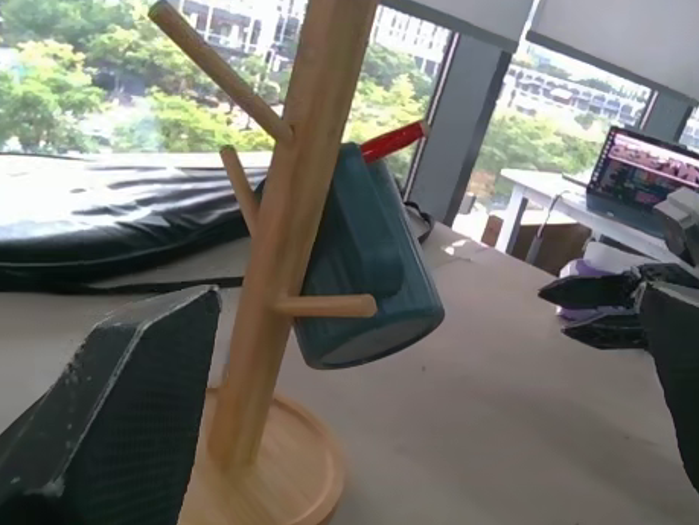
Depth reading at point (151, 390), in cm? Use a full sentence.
The image puts point (151, 390) at a depth of 7.4 cm.
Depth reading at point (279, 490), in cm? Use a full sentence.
The image puts point (279, 490) at a depth of 29.8 cm.
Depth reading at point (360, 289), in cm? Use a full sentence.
The image puts point (360, 289) at a depth of 27.0 cm.
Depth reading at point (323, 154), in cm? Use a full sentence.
The image puts point (323, 154) at a depth of 25.6 cm.
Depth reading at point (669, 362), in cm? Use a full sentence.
The image puts point (669, 362) at a depth of 8.7 cm.
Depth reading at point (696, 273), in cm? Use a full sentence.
The image puts point (696, 273) at a depth of 40.0 cm.
